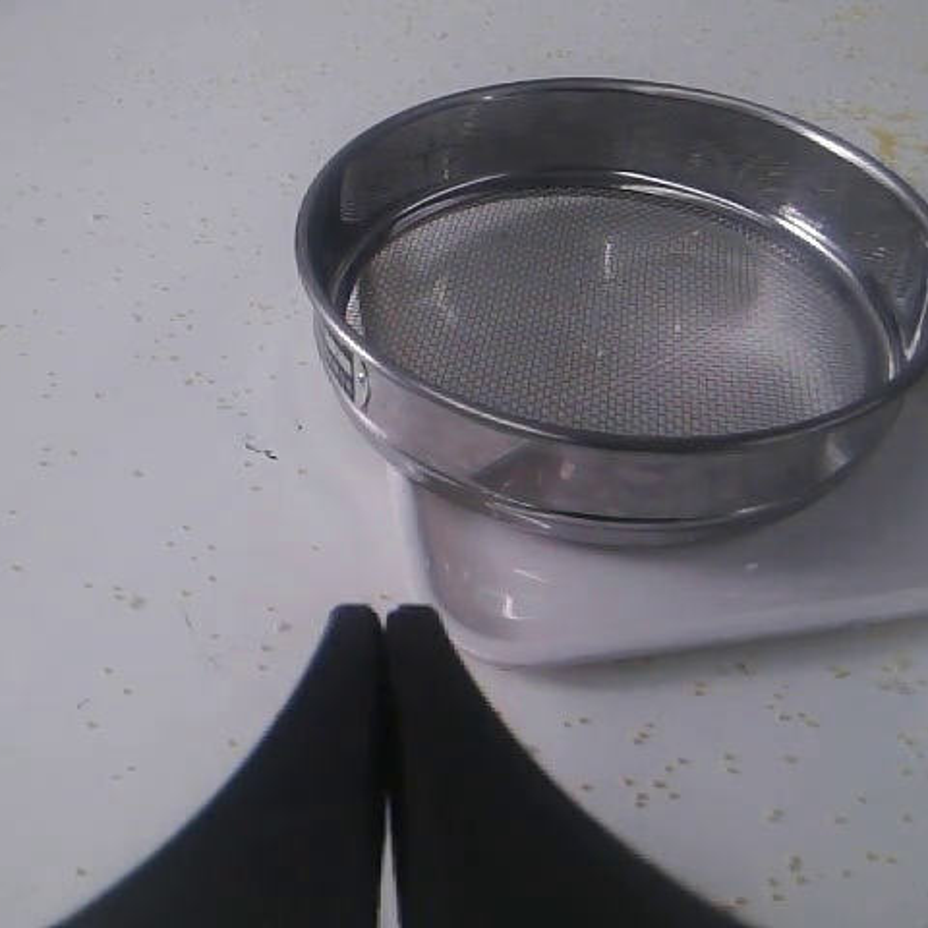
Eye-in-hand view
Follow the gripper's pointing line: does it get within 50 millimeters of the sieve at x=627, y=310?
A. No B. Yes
A
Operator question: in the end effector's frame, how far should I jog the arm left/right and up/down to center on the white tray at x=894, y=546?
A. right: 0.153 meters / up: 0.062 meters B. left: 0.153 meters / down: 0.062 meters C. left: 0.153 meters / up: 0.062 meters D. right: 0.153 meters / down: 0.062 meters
D
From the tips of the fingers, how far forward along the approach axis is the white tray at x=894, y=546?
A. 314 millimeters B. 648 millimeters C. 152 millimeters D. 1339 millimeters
C
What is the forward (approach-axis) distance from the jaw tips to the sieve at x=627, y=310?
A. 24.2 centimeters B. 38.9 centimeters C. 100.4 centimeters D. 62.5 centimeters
A
